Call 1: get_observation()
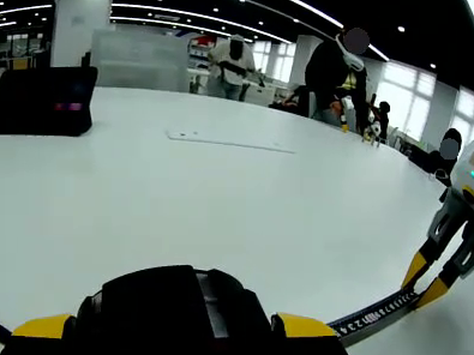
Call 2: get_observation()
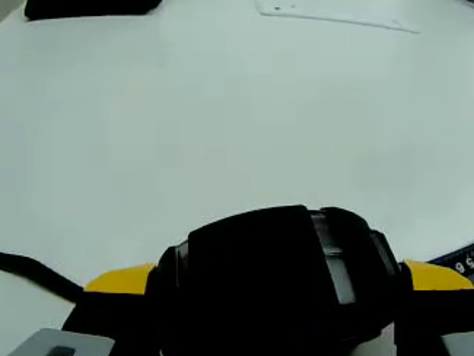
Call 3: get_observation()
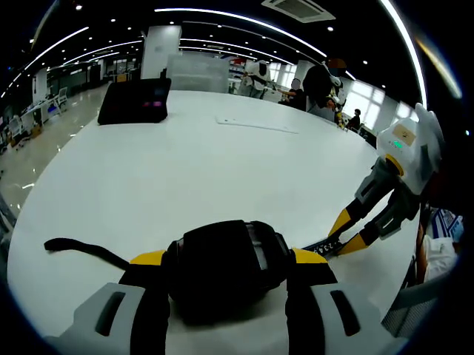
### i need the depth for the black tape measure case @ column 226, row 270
0.073 m.

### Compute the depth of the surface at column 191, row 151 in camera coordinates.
0.303 m.

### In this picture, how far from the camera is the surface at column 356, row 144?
0.836 m.

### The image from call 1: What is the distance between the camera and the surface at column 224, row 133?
0.601 m.

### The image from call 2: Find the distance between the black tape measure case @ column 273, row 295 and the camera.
0.077 m.

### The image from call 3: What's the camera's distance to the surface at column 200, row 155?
0.295 m.

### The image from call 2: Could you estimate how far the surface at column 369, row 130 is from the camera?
0.253 m.

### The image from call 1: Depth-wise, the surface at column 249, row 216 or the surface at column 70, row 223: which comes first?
The surface at column 70, row 223.

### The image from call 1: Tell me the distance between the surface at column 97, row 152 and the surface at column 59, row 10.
5.120 m.

